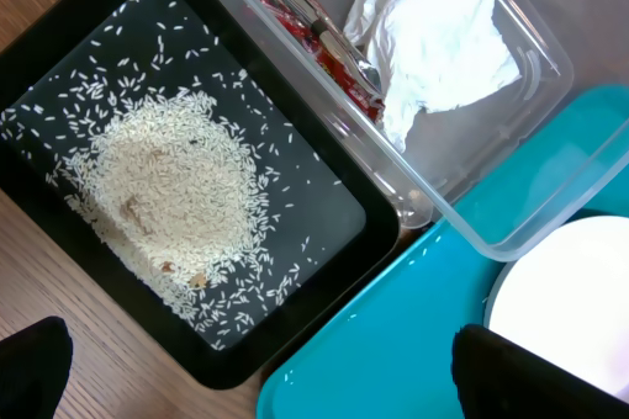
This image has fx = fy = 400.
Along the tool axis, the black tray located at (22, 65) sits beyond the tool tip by 0.21 meters.
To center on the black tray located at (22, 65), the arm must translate left.
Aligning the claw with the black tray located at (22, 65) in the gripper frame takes 0.16 meters left and 0.03 meters up.
